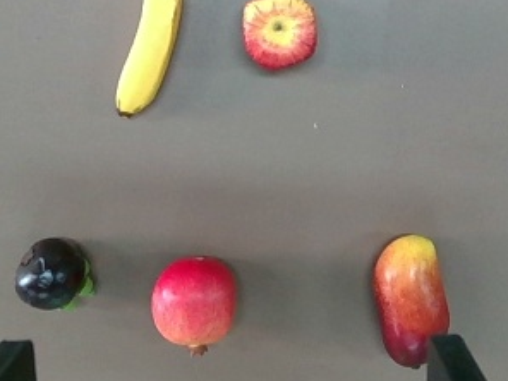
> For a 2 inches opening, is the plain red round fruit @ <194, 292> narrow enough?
No.
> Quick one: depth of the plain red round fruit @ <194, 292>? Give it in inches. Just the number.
22.6
